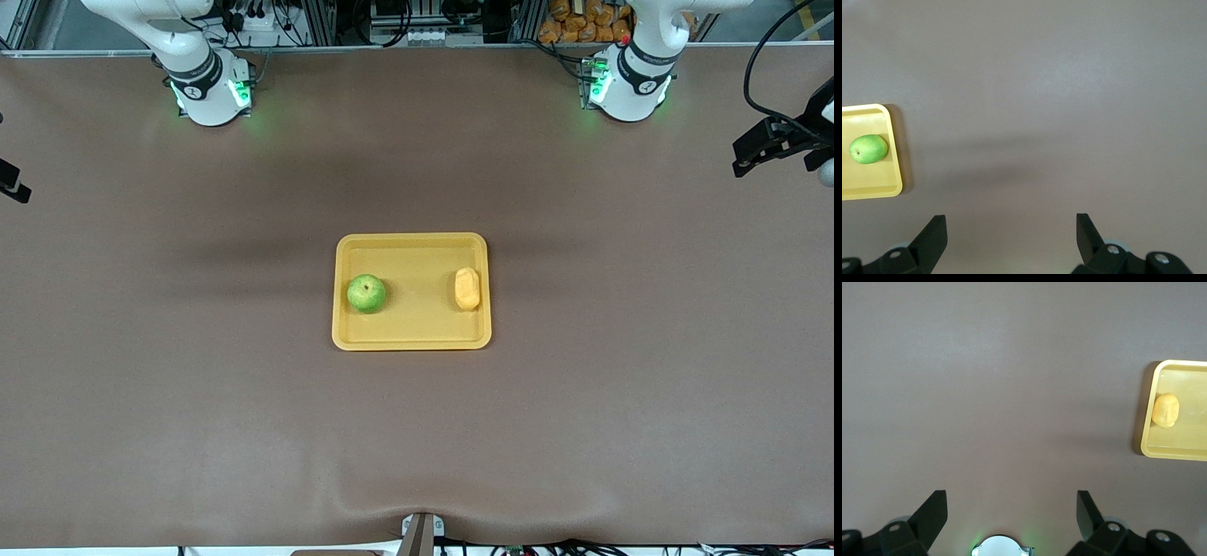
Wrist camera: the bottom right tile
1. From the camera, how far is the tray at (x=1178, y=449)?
61.0 centimetres.
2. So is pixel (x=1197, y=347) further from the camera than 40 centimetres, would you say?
Yes.
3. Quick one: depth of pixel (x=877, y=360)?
61.8 centimetres.
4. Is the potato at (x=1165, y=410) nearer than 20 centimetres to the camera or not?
No.
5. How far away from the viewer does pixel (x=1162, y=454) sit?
59.7 centimetres.
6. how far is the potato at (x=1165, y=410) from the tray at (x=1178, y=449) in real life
14.5 centimetres.
